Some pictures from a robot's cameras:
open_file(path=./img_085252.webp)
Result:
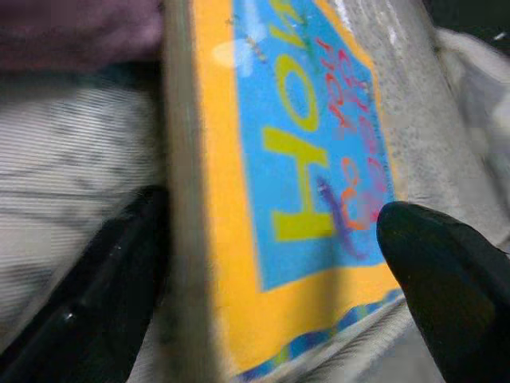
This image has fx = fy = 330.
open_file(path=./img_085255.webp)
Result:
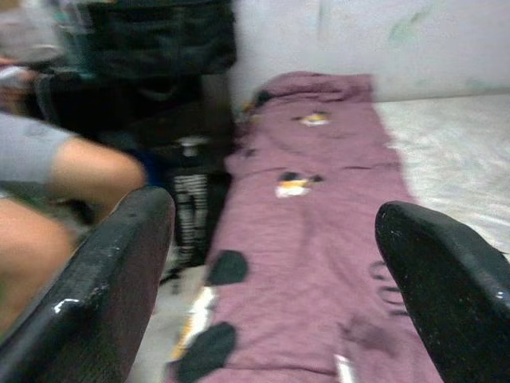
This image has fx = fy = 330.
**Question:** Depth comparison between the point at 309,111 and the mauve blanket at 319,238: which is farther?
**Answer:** The point at 309,111

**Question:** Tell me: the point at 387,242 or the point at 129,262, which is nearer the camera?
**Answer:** The point at 129,262

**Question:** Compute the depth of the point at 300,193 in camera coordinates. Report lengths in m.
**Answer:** 0.789 metres

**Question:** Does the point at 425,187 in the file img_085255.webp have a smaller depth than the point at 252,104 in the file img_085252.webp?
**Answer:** No

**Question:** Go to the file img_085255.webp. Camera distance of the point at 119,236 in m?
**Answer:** 0.068 metres

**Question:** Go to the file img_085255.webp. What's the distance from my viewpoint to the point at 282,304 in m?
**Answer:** 0.520 metres

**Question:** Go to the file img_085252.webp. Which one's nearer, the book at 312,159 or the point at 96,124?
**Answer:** The point at 96,124

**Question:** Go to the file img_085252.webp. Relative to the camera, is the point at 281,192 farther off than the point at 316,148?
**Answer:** No

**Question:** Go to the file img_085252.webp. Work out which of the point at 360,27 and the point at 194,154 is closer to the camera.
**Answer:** The point at 194,154

